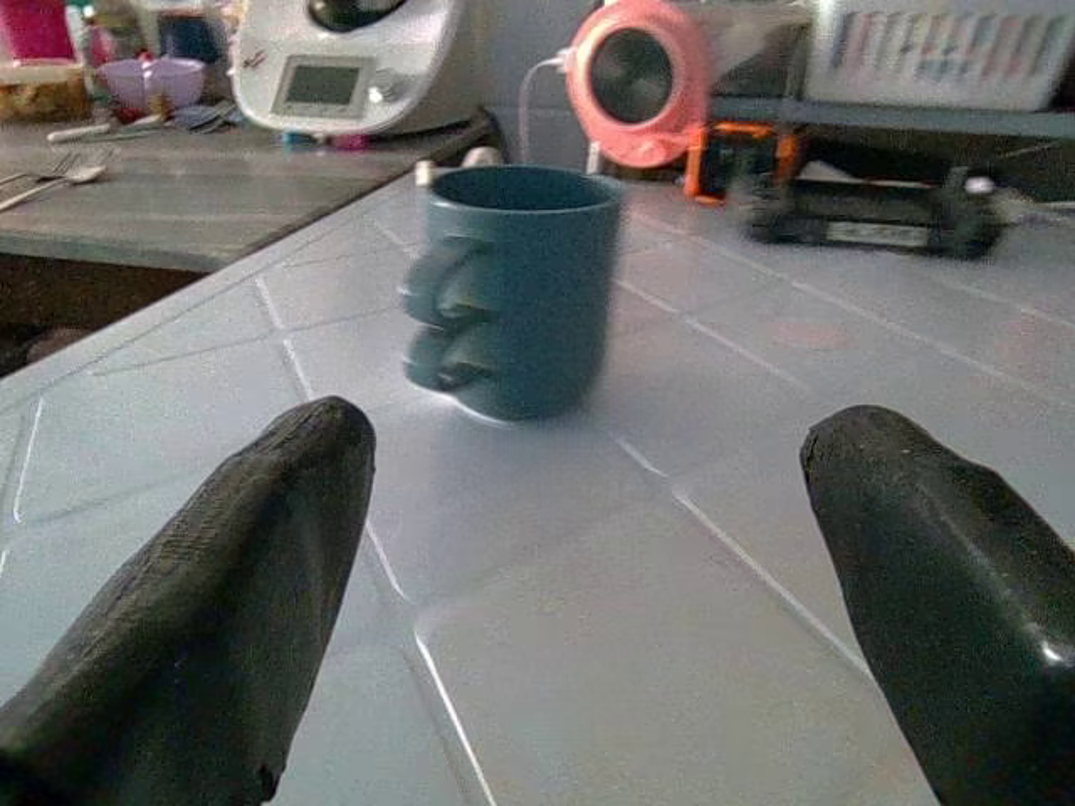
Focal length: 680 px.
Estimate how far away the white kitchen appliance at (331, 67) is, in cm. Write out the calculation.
True span ≈ 30.3 cm
Endpoints: (232, 67), (476, 67)
Apparent span = 476 - 232 = 244 px
Distance = focal length · true span / apparent span = 680 · 30.3 / 244 = 84.4 cm
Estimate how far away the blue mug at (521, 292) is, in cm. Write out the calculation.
True span ≈ 7.4 cm
Endpoints: (408, 278), (608, 304)
Apparent span = √((608 - 408)² + (304 - 278)²) = 202 px
Distance = focal length · true span / apparent span = 680 · 7.4 / 202 = 24.9 cm
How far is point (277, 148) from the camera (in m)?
0.806
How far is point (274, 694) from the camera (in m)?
0.069
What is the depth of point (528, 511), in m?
0.232
